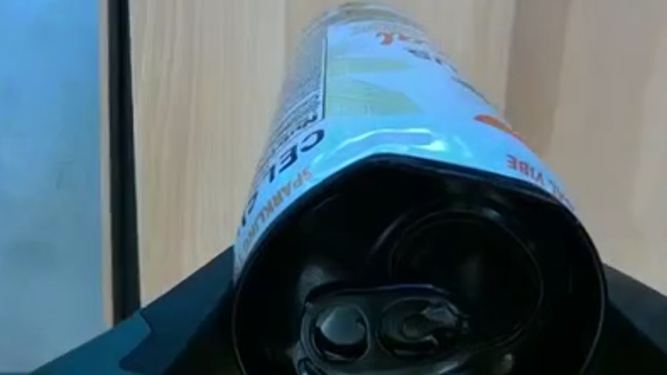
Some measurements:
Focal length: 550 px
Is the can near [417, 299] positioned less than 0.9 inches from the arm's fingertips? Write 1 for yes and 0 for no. 0
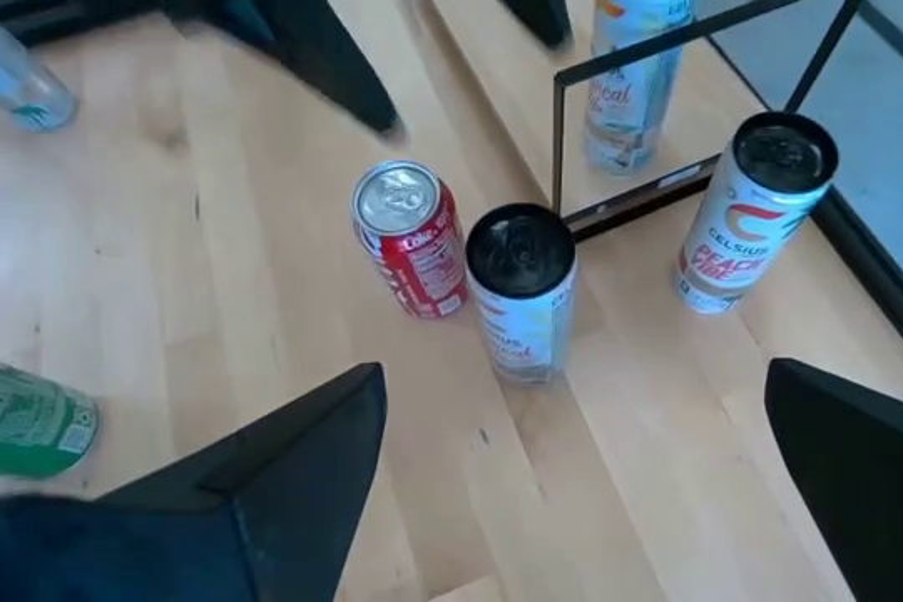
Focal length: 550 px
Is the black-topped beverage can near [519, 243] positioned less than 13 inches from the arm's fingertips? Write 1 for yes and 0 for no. 1
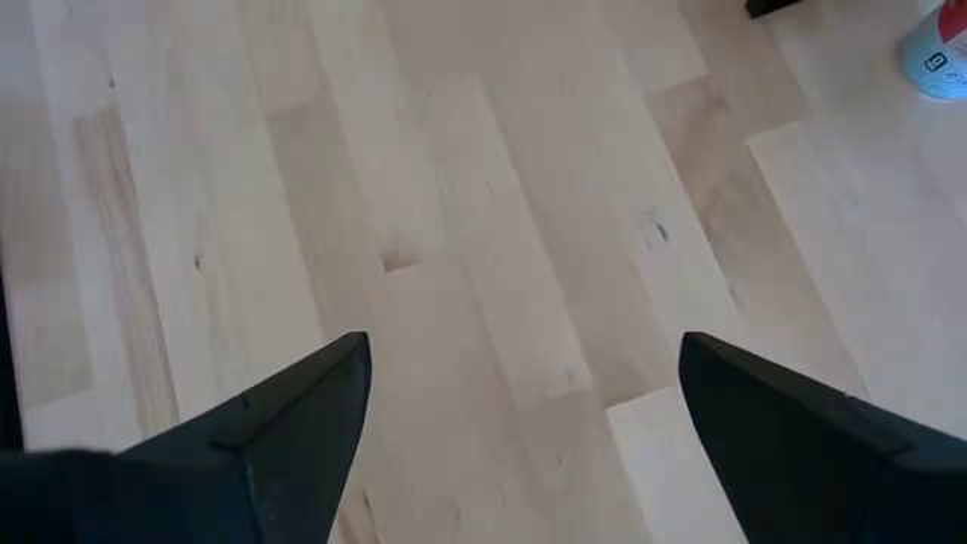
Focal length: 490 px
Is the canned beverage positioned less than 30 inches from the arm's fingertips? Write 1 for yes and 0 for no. 1
